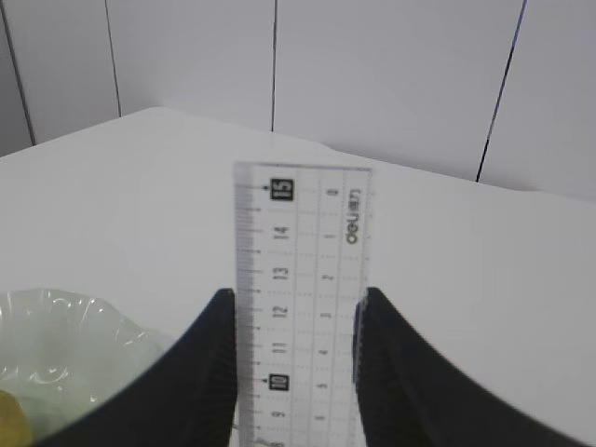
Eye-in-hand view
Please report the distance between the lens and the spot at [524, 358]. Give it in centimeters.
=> approx. 42.3 centimeters
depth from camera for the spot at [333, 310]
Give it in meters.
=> approx. 0.112 meters
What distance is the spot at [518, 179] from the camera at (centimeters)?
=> approx. 77.4 centimeters
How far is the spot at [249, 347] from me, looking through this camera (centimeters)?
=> approx. 11.7 centimeters
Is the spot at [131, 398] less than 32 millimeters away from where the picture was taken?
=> nope
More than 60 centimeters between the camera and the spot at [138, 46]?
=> yep
